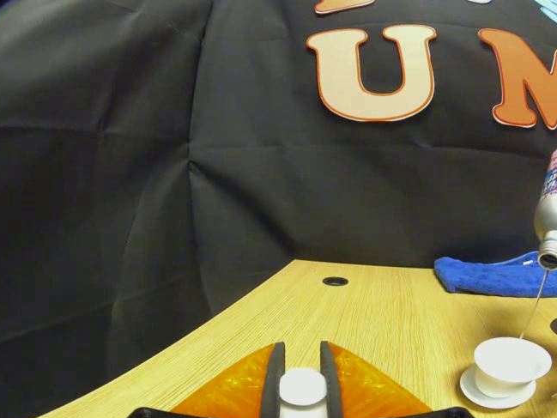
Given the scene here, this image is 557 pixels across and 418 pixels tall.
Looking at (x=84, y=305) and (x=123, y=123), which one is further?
(x=123, y=123)

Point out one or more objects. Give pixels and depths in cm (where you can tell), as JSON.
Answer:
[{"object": "wooden table", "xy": [382, 312], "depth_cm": 40.9}, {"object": "uncovered white teacup", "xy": [511, 359]}, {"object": "blue cloth", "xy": [506, 276], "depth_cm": 41.0}, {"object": "white teacup lid", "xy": [303, 389], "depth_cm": 8.7}]

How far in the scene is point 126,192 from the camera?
19.17 inches

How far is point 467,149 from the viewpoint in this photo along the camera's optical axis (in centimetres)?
50.2

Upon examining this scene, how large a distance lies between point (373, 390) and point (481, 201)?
2.026 ft

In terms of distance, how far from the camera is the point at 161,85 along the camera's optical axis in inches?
21.43

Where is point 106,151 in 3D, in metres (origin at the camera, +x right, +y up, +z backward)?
(-0.322, 0.129, -0.434)

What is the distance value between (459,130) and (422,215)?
245 millimetres

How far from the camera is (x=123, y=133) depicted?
46.6 centimetres

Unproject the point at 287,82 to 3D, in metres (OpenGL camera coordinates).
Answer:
(0.016, 0.371, -0.642)

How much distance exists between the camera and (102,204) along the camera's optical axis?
433 mm

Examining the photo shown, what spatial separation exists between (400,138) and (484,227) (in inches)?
12.36

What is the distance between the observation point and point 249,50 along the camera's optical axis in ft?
2.13

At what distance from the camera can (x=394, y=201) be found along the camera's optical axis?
598mm

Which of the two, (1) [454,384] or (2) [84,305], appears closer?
(1) [454,384]

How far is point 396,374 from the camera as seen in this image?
0.769ft

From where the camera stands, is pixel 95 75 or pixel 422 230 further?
pixel 422 230

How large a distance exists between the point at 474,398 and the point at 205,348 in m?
0.32
